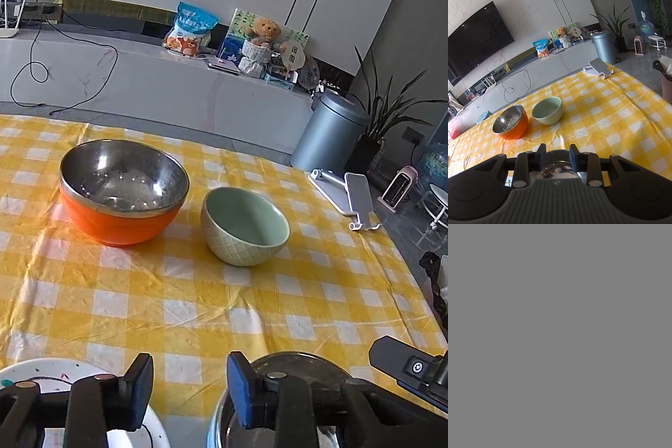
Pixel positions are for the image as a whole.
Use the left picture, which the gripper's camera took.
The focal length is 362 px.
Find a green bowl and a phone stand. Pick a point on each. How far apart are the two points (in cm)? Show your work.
Green bowl: at (245, 225), depth ≈ 39.6 cm
Phone stand: at (350, 196), depth ≈ 50.8 cm
Gap in the image plane ≈ 19.5 cm
Depth gap = 50.8 - 39.6 = 11.2 cm
Total distance = √(gap in the image plane² + depth gap²) = √(19.5² + 11.2²) = 22.5 cm
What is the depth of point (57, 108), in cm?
132.5
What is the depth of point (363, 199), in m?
0.52
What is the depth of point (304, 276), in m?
0.40
